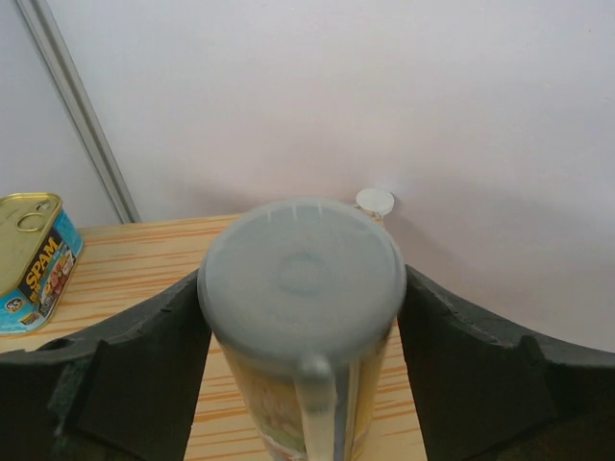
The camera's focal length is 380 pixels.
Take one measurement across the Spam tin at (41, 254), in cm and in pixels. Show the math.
True span ≈ 10.5 cm
Edges: (41, 192), (41, 326)
Apparent span = 326 - 192 = 134 px
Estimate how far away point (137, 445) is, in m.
0.08
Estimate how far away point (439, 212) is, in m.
0.35
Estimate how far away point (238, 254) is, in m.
0.12
